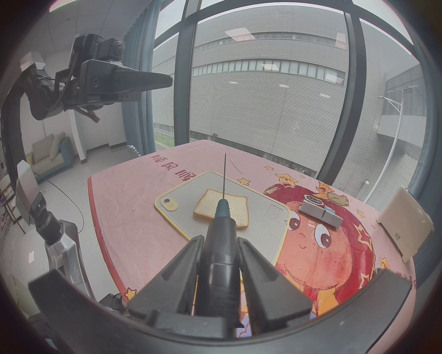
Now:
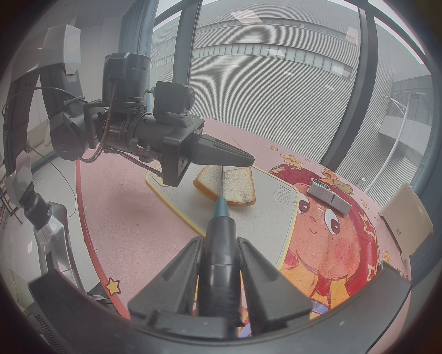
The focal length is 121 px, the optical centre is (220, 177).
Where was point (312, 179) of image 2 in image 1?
[305, 196]
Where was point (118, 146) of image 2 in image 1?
moved
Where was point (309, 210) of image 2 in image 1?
[299, 227]
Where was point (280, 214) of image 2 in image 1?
[270, 232]
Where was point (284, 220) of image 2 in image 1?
[274, 238]
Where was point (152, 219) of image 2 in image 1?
[162, 240]
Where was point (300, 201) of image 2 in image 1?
[291, 219]
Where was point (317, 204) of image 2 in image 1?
[308, 220]
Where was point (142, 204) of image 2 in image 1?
[153, 227]
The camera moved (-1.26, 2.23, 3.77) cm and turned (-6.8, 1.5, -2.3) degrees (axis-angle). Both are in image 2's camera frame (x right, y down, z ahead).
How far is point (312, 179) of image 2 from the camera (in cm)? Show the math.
In image 1: (305, 196)
Lens distortion: too large to triangulate
Depth ≈ 29.4 cm
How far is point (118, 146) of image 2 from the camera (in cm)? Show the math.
In image 1: it moved, so can't triangulate
Depth ≈ 12.5 cm
